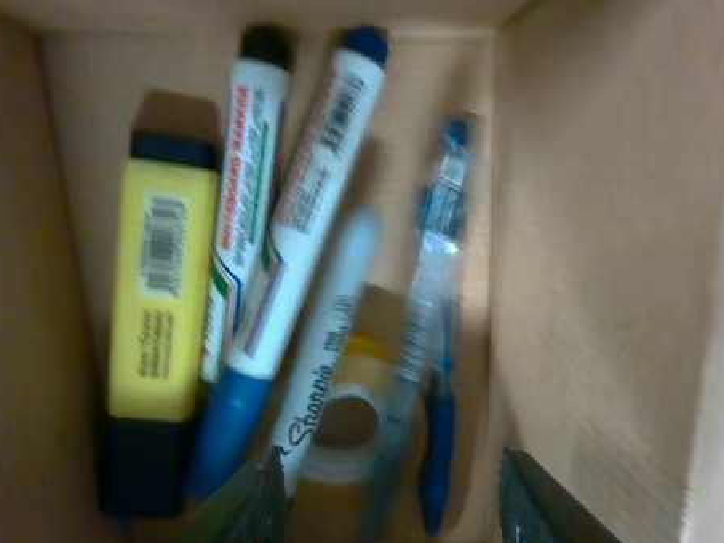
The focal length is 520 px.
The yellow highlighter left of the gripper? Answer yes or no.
yes

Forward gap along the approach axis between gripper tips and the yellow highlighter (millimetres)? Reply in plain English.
To be level with the yellow highlighter, the gripper must still advance 59 mm.

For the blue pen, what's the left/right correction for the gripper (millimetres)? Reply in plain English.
For the fingers to line up with the blue pen, the hand should shift 13 mm to the right.

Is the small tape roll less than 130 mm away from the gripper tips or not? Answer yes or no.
yes

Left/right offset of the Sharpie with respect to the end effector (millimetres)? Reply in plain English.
The lateral move that lines the hand up with the Sharpie is 22 mm to the left.

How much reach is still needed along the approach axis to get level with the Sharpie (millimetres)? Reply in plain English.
Looking down the gripper's axis, the fingertips are behind the Sharpie by 55 mm.

